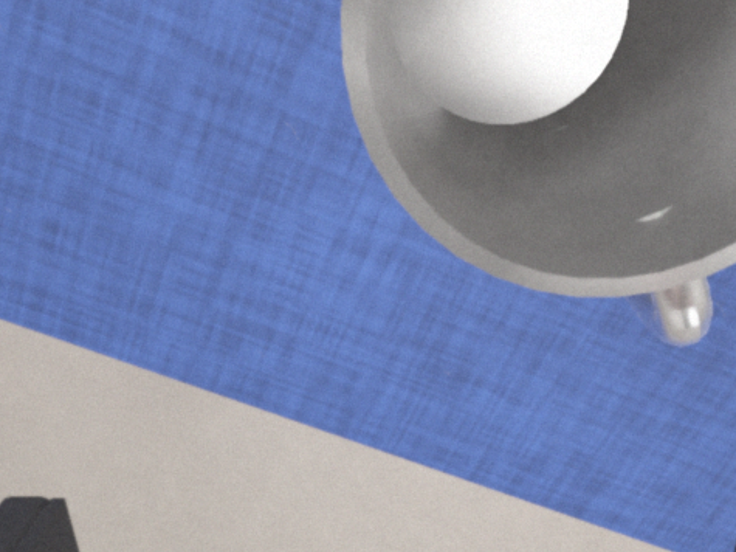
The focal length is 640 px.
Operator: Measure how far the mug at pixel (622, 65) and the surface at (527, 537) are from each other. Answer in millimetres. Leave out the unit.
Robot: 1176
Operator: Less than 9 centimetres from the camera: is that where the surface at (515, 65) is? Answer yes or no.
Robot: No.
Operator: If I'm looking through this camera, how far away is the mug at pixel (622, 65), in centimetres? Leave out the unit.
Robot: 16.9
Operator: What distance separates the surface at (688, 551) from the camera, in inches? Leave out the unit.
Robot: 10.4
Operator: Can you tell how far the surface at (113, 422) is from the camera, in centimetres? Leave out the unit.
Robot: 112.8
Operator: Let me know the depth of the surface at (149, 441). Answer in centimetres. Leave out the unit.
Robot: 114.1
